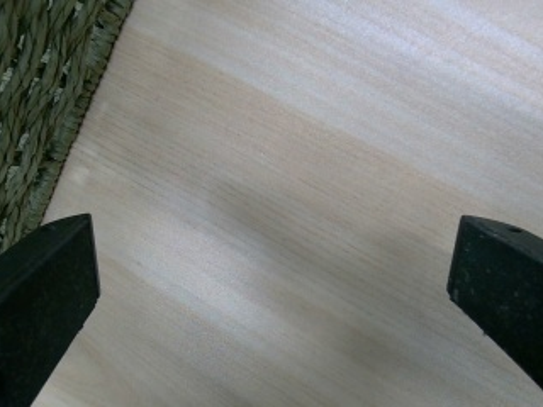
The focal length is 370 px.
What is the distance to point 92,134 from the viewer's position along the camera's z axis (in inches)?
5.55

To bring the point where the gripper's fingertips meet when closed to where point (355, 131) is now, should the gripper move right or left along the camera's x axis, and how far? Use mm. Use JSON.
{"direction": "right", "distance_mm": 29}

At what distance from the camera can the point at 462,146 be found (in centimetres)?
12.3

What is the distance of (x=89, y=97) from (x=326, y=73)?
8.9cm

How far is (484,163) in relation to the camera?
0.402ft

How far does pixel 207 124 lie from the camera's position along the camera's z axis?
134mm

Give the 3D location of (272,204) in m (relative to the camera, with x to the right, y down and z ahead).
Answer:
(0.000, 0.000, 0.134)

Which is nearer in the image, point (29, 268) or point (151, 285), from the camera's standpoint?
point (29, 268)

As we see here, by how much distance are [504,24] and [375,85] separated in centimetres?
4.0

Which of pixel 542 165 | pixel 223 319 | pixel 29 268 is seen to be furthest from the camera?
pixel 223 319

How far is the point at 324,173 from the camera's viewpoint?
130 millimetres

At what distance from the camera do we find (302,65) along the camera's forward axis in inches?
5.01

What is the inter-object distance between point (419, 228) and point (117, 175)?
11.2 cm

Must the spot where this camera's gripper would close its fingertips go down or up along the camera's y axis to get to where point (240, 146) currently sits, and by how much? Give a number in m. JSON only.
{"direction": "up", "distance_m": 0.027}

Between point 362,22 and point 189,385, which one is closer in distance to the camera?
point 362,22

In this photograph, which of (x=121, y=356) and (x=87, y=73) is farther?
(x=121, y=356)

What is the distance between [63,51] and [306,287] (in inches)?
4.52

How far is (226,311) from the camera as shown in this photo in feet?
0.46

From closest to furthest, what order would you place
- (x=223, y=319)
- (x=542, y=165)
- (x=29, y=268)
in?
(x=29, y=268), (x=542, y=165), (x=223, y=319)

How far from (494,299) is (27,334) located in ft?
0.30

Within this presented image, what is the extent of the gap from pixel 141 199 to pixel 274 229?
53mm

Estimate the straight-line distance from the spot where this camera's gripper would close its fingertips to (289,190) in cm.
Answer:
2.4

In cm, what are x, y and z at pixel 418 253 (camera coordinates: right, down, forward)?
(4.9, 1.7, 12.8)

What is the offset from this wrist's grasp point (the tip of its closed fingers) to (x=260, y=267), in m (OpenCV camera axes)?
(-0.003, 0.017, 0.024)

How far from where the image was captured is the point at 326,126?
0.421 feet

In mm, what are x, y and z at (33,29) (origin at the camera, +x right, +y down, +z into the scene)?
(-68, -50, 99)

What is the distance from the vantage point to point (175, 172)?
13.8 centimetres
